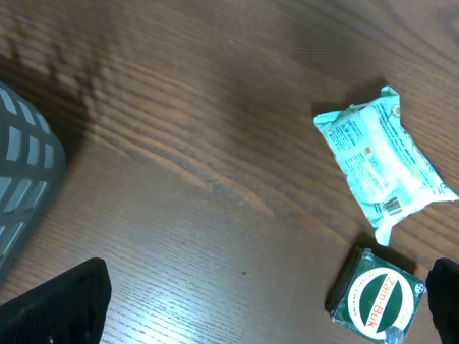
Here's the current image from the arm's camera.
Suppose a check flags an error unless the printed barcode sits right of the gripper from the camera's view. Would the check pass?
yes
Suppose someone pokes the pale green wipes packet at (396,184) so it slides right in the picture; does it go toward the centre or away from the centre of the frame?
away from the centre
If someone looks at a mirrored copy of this photo, which side, left or right, should they search for the printed barcode?
left
A puck slides from the dark green Zam-Buk tin at (373,302) horizontally toward the left border of the image. Will it go over the image's central vertical line?
yes
